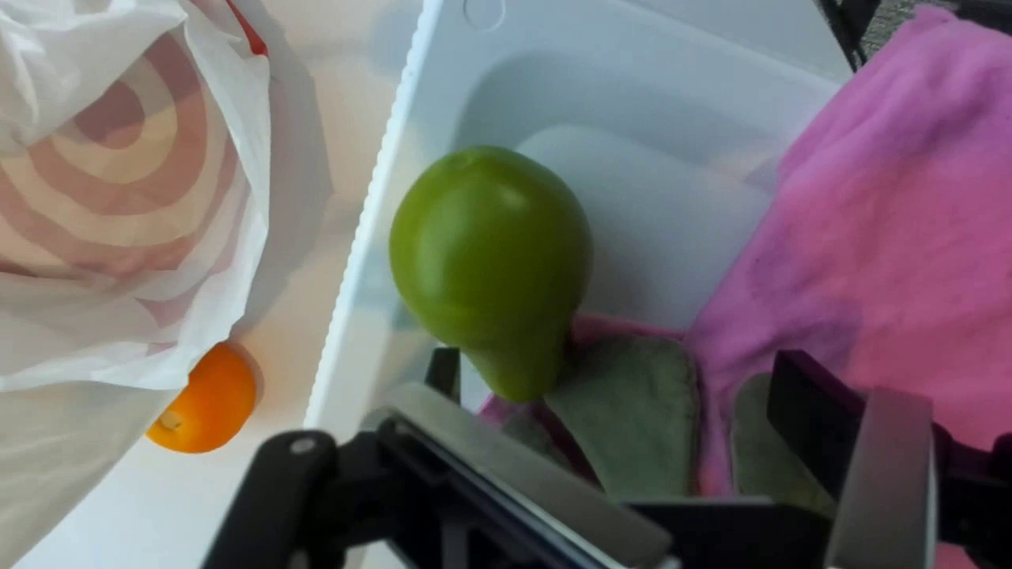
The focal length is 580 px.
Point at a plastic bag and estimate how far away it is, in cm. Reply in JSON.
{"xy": [135, 111], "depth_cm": 36.7}
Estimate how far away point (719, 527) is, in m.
0.088
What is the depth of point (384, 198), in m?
0.225
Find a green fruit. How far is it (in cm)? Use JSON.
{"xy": [490, 231], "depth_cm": 17.2}
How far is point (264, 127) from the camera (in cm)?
29.4
